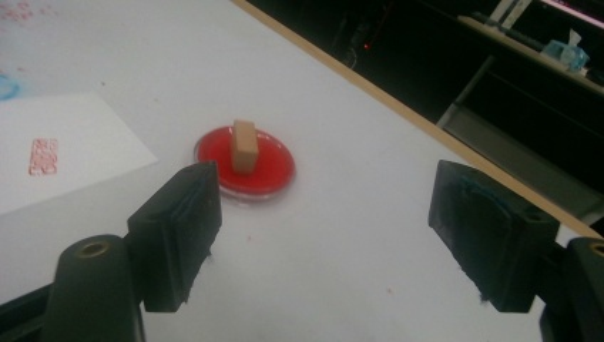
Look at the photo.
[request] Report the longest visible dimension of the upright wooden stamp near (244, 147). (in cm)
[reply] 4.0 centimeters.
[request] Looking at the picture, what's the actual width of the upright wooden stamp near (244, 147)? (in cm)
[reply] 1.6 centimeters.
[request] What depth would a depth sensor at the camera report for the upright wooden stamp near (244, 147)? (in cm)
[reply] 21.2 centimeters.
